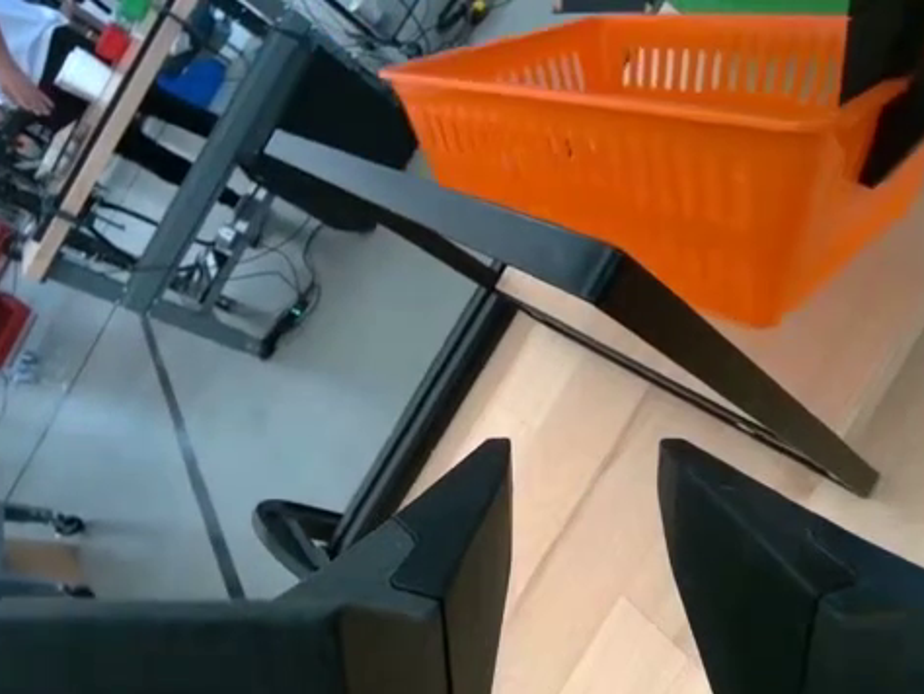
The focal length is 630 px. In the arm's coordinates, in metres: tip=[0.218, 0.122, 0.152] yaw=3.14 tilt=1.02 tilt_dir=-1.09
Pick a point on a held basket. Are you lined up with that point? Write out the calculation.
Held basket: at (689, 156)
Going straight down, the gripper lands at: (851, 590)
Offset right in the image ≈ 0.020 m, after correcting for the viewing angle (in raw pixels, the point is left of the landing spot)
Offset up in the image ≈ 0.074 m
Image right, in the arm's axes = (cos(yaw), sin(yaw)) = (cos(3.14), sin(3.14)) = (-1.000, 0.002)
Image up, in the arm's axes = (-sin(yaw), cos(yaw)) = (-0.002, -1.000)
Move = offset right × image right + offset up × image up = 0.020 × (-1.000, 0.002) + 0.074 × (-0.002, -1.000) = (-0.020, -0.074) m
New position = tip + move = (0.218, 0.122) + (-0.020, -0.074) = (0.198, 0.048) m
Distance to move = √((-0.020)² + (-0.074)²) = 0.077 m
Lined up (within 0.02 m)? 0.077 ≥ 0.02, so no
